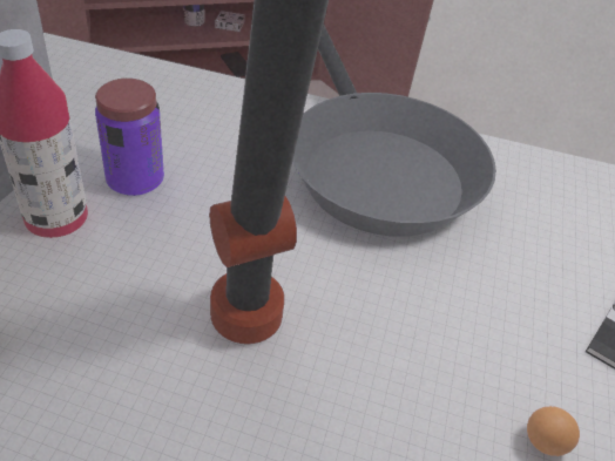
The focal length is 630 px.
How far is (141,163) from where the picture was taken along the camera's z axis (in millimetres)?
683

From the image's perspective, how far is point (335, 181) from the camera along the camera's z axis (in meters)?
0.77

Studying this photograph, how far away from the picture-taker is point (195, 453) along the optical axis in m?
0.51

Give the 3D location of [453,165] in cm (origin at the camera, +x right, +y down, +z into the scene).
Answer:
(18.0, -8.0, 81.0)

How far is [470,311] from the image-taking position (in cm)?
65.5

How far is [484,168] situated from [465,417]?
0.31m

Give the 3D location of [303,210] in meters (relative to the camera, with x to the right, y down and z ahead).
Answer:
(-0.005, -0.023, 0.732)

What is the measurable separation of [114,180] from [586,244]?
53.4 centimetres

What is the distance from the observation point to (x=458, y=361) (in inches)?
24.02

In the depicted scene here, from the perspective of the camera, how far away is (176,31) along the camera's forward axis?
6.583 feet

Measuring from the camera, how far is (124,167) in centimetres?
68.1

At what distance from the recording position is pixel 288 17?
346mm

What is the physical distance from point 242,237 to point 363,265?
0.707 feet

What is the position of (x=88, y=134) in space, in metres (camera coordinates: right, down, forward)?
(-0.279, -0.123, 0.789)

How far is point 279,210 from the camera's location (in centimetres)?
49.9
